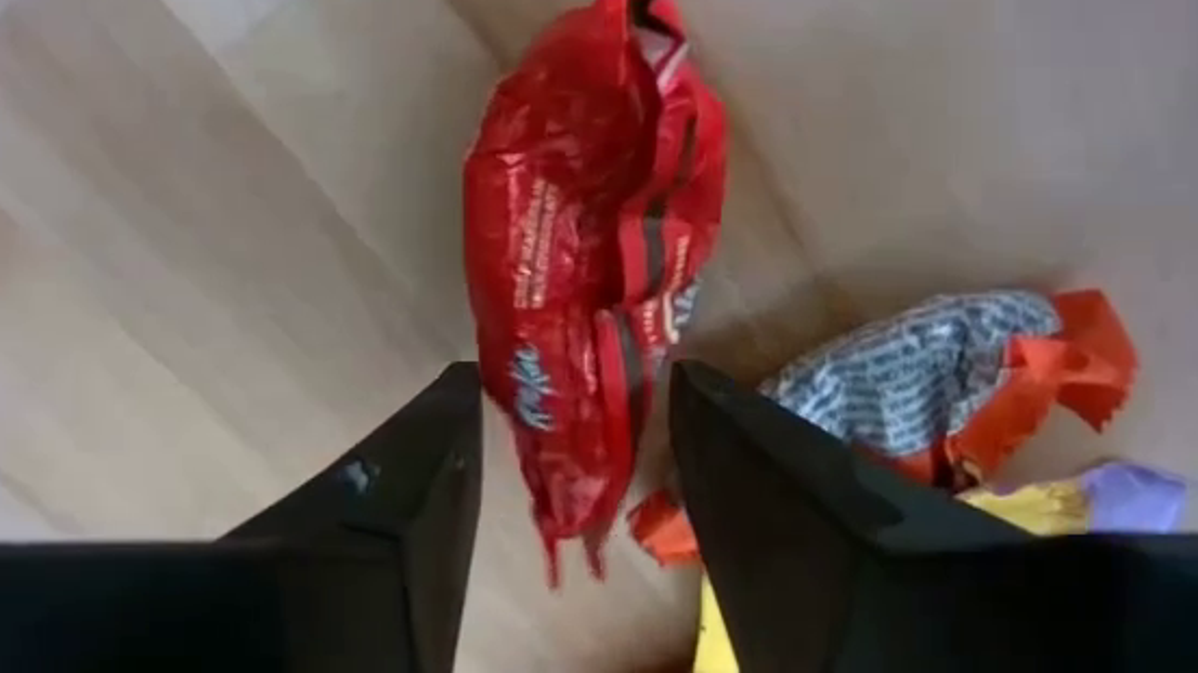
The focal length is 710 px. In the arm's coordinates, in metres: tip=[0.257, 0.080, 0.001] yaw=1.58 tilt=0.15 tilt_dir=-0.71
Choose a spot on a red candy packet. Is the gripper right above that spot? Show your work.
Red candy packet: pixel (586, 265)
Going straight down, the gripper lands at: (595, 400)
Error right in the picture ~ -0.003 m
Error up in the picture ~ 0.028 m
Picture right, in the arm's axes = (cos(yaw), sin(yaw)) = (cos(1.58), sin(1.58)) = (-0.009, 1.000)
Picture up, in the arm's axes = (-sin(yaw), cos(yaw)) = (-1.000, -0.009)
Move = error right * picture right + error up * picture up = -0.003 * (-0.009, 1.000) + 0.028 * (-1.000, -0.009) = (-0.028, -0.003) m
New position = tip + move = (0.257, 0.080) + (-0.028, -0.003) = (0.229, 0.077) m
Distance to move = sqrt((-0.028)**2 + (-0.003)**2) = 0.028 m
Lined up (within 0.02 m)? 0.028 >= 0.02, so no
